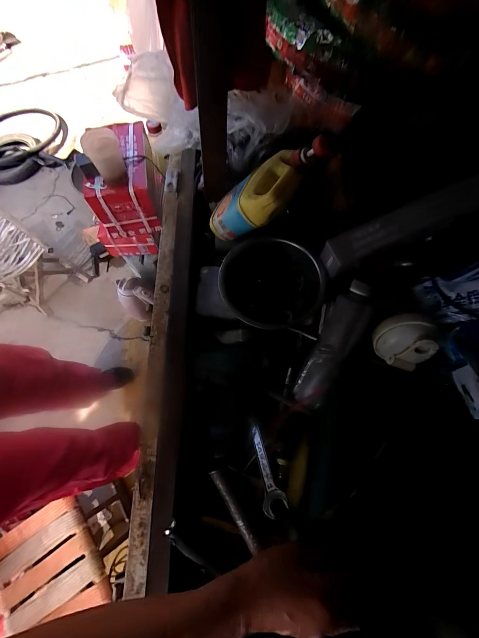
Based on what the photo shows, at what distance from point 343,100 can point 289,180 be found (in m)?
0.243

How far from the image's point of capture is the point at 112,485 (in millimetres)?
1027

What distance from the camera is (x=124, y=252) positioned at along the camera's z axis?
109.3cm

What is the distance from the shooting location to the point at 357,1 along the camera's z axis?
44.8 cm

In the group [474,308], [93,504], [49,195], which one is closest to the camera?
[474,308]

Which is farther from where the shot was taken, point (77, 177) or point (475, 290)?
point (77, 177)

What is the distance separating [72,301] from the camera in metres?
1.318

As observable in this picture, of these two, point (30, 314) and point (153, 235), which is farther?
point (30, 314)

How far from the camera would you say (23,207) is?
151.2 cm

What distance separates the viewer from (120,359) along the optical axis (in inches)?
47.44

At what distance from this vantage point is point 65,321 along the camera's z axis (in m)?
1.285

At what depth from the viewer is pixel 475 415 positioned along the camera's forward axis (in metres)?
0.412

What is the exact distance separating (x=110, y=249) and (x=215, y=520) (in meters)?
0.976

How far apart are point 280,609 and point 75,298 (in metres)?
1.384

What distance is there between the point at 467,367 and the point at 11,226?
4.909 feet

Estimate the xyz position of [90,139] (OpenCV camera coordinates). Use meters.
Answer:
(-0.387, -0.466, 0.727)

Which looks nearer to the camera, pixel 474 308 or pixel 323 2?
pixel 474 308

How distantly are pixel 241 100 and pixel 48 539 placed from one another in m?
1.153

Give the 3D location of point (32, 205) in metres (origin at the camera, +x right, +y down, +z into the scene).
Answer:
(-1.121, -0.618, 1.519)

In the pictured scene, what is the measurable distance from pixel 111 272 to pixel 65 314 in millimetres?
280

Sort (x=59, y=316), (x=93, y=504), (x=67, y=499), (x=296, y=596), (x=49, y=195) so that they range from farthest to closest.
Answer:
(x=49, y=195) → (x=59, y=316) → (x=93, y=504) → (x=67, y=499) → (x=296, y=596)

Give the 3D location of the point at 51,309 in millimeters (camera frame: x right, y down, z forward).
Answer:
(-875, -44, 1300)

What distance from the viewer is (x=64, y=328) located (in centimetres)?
127.0
